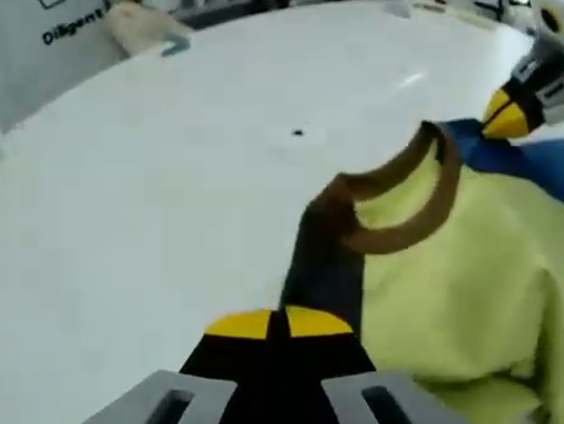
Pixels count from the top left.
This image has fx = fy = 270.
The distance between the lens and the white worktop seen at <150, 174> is 232 millimeters.
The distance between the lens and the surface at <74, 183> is 201 millimeters.
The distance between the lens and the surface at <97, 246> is 173 millimeters.
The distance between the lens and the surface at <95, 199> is 198 millimeters.
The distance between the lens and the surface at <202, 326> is 161 millimeters.
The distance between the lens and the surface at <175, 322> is 157 millimeters.
